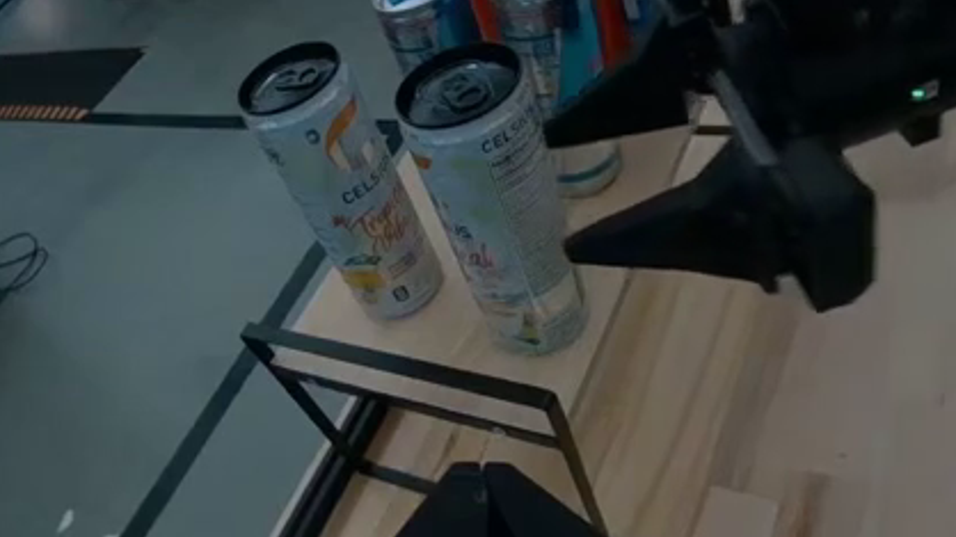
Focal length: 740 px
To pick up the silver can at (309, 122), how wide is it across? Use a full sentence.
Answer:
The span of the silver can at (309, 122) from edge to edge is 0.053 metres.
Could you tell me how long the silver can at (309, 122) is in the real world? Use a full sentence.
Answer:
The longest visible dimension of the silver can at (309, 122) is 0.155 metres.
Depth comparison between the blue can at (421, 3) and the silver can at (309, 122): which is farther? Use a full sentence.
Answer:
In this photo, of the blue can at (421, 3) and the silver can at (309, 122), the more distant one is the blue can.
